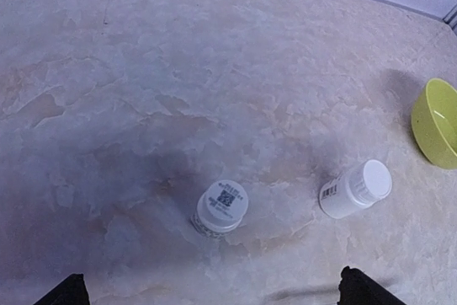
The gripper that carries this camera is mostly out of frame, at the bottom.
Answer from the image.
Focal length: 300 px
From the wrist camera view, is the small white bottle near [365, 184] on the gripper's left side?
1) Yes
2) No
2
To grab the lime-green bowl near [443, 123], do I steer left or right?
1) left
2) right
2
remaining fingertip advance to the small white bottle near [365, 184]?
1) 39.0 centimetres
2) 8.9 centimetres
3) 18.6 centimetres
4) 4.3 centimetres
2
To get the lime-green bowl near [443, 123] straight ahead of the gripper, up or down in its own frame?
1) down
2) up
1
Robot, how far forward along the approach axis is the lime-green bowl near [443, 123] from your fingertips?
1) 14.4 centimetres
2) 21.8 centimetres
2
